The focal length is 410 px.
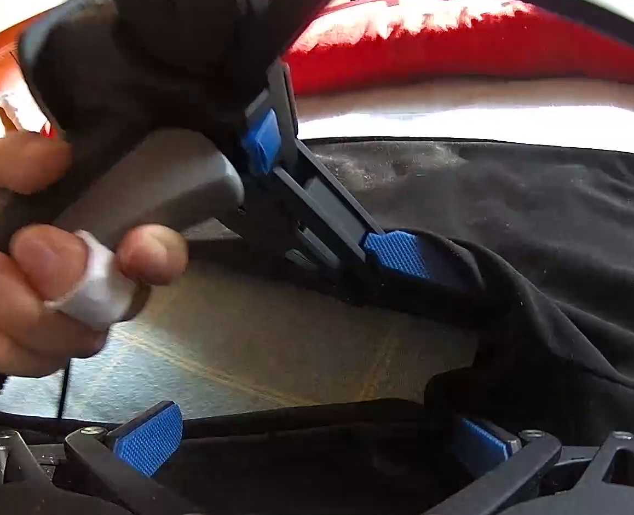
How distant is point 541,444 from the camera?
0.077 m

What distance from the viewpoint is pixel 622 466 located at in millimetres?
64

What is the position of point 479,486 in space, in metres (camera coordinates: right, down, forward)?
(0.031, 0.042, 0.063)

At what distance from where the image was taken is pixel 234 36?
83 mm

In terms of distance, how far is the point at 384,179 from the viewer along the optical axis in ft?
0.997

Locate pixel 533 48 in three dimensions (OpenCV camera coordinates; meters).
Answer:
(0.259, -0.264, 0.399)

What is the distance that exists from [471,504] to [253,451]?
0.352 ft

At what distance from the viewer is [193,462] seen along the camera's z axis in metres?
0.148

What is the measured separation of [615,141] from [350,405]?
31.7cm

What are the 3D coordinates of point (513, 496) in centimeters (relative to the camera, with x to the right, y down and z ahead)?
(3.7, 4.4, 6.0)

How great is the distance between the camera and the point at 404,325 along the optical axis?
179 millimetres

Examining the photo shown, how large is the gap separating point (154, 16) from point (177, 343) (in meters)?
0.181

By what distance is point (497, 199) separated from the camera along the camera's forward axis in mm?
238

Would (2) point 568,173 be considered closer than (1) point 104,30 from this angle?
No

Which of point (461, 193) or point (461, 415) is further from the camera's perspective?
point (461, 193)

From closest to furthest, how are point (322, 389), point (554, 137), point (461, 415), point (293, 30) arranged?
1. point (293, 30)
2. point (461, 415)
3. point (322, 389)
4. point (554, 137)

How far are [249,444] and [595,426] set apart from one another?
0.432 feet

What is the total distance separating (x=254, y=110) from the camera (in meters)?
0.096

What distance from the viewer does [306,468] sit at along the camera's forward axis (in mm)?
134

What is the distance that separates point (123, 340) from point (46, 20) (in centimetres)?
20.2

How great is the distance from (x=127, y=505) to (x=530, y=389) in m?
0.127

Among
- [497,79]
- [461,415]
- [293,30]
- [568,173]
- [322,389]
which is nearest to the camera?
[293,30]

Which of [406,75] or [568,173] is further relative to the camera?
[406,75]
